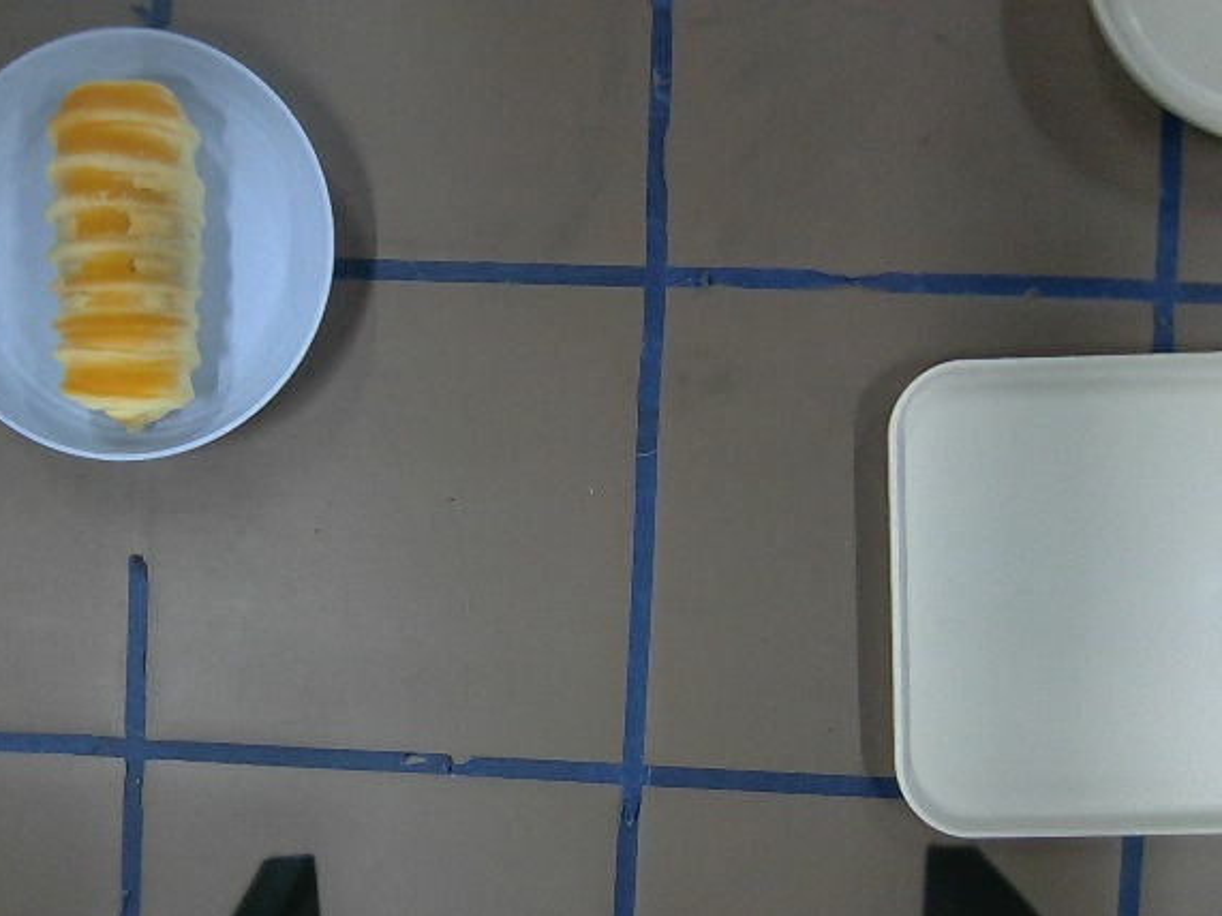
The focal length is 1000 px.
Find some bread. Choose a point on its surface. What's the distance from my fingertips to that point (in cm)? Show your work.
Where the fingertips would meet: at (614, 872), depth ≈ 16.0 cm
Bread: at (125, 212), depth ≈ 43.9 cm
Forward = object depth − fingertip depth = 43.9 − 16.0 = 27.9 cm
Right of the fingertips ≈ -19.5 cm
Down from the fingertips ≈ -19.0 cm
Distance = √(forward² + right² + down²) = √(27.9² + (-19.5)² + (-19.0)²) = 39.0 cm
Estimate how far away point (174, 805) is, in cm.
48.8
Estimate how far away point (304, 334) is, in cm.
45.7
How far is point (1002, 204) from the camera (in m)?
0.462
